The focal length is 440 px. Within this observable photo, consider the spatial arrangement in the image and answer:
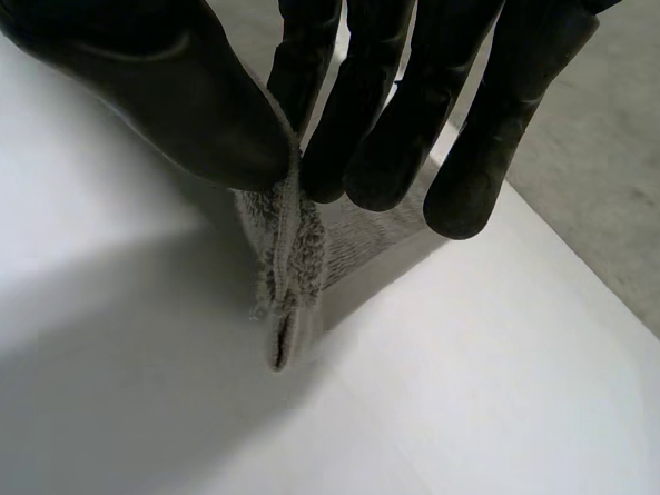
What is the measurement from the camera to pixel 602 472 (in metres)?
0.286

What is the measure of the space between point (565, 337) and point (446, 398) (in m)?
0.213

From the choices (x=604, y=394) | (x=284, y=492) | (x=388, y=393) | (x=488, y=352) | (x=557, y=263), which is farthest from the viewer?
(x=557, y=263)

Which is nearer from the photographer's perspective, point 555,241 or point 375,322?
point 375,322

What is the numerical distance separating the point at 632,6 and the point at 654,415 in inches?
18.42

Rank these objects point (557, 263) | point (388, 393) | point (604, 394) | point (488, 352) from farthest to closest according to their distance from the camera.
1. point (557, 263)
2. point (604, 394)
3. point (488, 352)
4. point (388, 393)

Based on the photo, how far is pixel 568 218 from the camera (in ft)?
2.062

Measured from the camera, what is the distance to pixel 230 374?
170 mm

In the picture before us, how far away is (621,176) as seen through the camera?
22.94 inches

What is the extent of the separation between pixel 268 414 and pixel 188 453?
0.112 feet

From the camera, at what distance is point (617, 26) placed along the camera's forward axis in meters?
0.542

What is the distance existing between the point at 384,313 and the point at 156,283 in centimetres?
12.7

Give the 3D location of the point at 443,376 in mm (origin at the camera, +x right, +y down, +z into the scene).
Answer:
(62, 71, 244)

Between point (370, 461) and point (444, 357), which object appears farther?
point (444, 357)

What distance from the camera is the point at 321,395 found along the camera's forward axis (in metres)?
0.187

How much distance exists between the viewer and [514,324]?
1.118 feet

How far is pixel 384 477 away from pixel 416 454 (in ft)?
0.079

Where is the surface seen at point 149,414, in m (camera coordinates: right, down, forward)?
(-0.060, 0.055, 0.144)

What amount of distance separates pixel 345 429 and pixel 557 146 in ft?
1.871

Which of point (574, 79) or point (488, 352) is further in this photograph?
point (574, 79)

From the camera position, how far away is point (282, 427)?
16.8 cm

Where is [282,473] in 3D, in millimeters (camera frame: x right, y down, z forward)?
(-17, 81, 157)

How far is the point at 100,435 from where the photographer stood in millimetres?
133
